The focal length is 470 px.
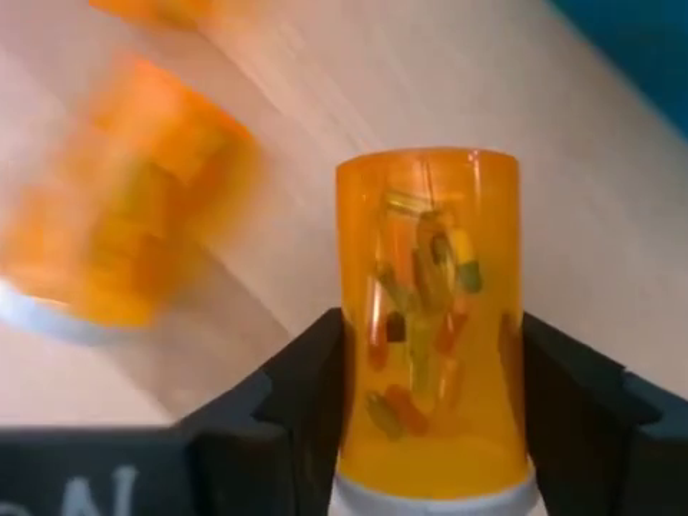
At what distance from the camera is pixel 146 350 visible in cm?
14.7

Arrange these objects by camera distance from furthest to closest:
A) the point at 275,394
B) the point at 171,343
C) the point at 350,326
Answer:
the point at 171,343
the point at 350,326
the point at 275,394

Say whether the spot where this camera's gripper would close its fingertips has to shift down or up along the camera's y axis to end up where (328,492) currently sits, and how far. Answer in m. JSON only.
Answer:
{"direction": "down", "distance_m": 0.024}

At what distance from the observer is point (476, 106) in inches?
5.19

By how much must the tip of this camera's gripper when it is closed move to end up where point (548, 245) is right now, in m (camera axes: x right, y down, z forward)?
(0.039, -0.022, 0.023)

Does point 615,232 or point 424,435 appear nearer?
point 424,435

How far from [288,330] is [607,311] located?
9.4 cm

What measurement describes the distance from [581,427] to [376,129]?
0.317 feet

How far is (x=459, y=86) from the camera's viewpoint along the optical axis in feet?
0.434

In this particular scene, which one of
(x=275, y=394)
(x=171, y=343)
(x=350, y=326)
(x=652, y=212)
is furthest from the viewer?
(x=171, y=343)

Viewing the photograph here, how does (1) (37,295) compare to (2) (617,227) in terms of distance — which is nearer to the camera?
(2) (617,227)

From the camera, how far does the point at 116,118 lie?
14.1 cm

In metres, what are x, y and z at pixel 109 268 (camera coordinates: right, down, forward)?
(-0.069, 0.003, 0.145)

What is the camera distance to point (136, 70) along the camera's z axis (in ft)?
0.467

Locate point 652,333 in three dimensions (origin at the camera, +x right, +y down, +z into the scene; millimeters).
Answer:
(90, 22, 127)

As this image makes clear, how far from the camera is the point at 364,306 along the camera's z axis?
0.089 m

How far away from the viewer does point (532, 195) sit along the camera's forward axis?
0.130m

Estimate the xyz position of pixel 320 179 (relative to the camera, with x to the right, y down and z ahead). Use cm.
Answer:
(-0.7, -2.3, 13.8)

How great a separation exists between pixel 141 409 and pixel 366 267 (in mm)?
99

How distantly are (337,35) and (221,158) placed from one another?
0.050 m

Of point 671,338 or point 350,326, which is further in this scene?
point 671,338

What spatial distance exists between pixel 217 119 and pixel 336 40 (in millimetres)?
42

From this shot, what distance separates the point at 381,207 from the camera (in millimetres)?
89

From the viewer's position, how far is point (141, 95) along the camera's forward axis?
13.7 cm

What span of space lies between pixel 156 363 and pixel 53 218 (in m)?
0.054

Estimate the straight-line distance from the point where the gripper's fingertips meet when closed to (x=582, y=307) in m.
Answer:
0.054

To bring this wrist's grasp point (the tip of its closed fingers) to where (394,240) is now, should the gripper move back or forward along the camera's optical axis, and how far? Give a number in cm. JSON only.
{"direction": "back", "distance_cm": 2.1}
